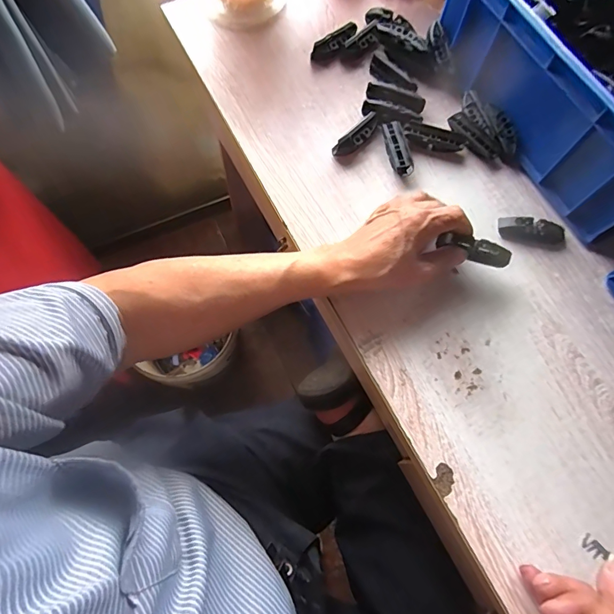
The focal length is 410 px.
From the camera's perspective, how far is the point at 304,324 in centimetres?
122.3

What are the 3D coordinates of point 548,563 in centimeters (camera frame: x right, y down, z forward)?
(20.9, 22.1, 35.5)

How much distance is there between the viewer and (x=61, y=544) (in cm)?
23.7

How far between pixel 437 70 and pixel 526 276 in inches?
11.06

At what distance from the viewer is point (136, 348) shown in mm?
367

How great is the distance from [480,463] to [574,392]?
0.407ft

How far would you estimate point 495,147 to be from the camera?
0.478 m

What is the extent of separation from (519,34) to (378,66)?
16.6 cm

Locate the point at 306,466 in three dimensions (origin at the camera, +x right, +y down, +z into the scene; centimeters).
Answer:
(0.0, 20.7, 53.1)

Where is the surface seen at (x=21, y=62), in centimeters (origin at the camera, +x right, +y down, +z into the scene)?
(-41.6, -35.6, 59.7)

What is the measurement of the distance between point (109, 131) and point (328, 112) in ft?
2.710

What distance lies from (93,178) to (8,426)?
1111 millimetres

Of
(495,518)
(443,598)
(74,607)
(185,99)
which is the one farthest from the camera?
(185,99)

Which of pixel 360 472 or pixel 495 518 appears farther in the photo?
pixel 360 472

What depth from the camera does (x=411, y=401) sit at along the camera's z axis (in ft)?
1.296

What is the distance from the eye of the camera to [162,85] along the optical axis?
0.981 metres

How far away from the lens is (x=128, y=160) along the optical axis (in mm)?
1147

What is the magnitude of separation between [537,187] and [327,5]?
37.2 centimetres

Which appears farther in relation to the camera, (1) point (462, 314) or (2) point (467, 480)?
(1) point (462, 314)

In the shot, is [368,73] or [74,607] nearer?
[74,607]

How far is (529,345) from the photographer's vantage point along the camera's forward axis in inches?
16.50

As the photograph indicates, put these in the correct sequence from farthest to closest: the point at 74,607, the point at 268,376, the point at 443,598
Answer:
the point at 268,376, the point at 443,598, the point at 74,607

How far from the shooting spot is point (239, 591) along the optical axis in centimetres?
33.2
